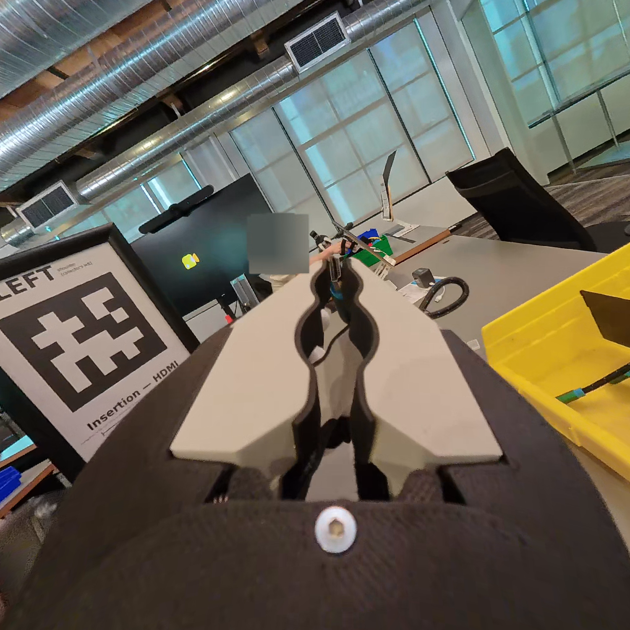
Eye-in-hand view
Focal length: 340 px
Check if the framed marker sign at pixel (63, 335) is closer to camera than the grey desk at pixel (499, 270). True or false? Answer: true
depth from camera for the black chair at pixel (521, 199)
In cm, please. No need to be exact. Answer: Roughly 101 cm from the viewpoint.
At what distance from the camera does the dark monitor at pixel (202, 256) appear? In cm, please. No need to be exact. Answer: About 367 cm.
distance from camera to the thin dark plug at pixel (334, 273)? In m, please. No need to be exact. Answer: Maybe 0.13 m.
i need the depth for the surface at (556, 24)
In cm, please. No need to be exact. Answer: 405 cm.
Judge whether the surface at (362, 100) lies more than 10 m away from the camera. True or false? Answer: false
